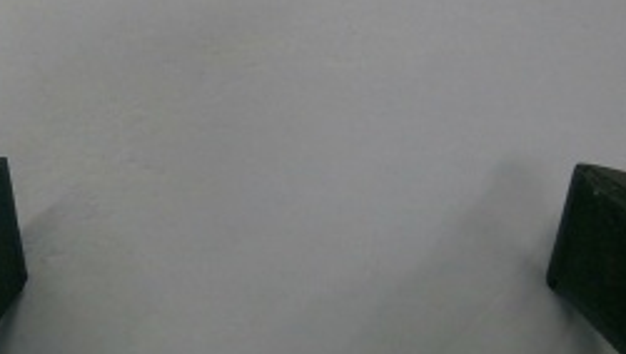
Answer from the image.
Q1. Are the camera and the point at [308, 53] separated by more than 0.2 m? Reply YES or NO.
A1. NO

